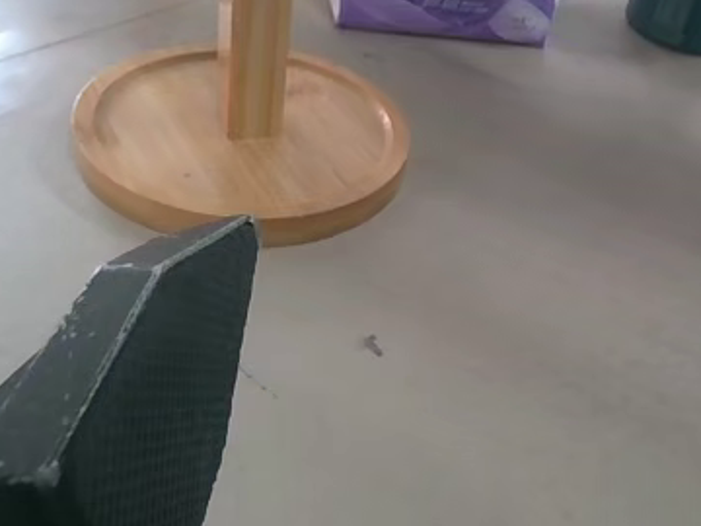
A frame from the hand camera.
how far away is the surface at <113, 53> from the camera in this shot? Approximately 340 millimetres
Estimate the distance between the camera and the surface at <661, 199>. Approximately 304 millimetres
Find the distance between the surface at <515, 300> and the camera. Approximately 247 millimetres
